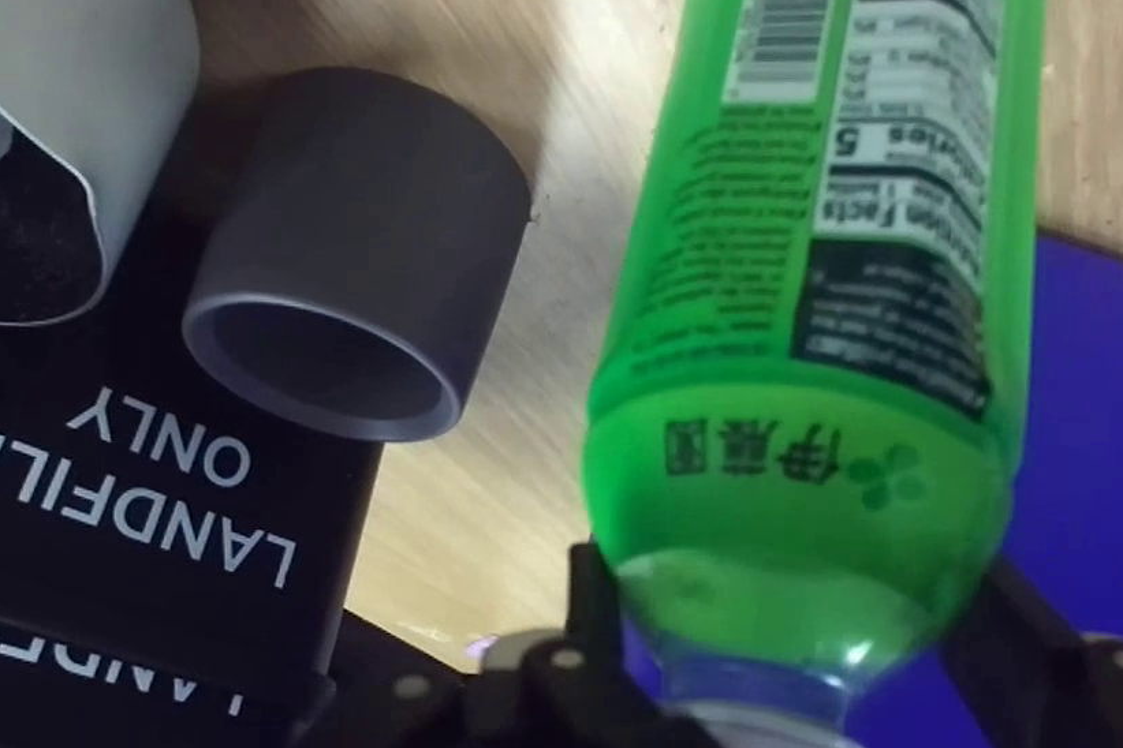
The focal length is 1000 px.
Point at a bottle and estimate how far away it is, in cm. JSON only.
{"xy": [812, 380], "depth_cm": 13.1}
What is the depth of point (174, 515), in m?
0.339
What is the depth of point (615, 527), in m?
0.145
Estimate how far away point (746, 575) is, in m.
0.132
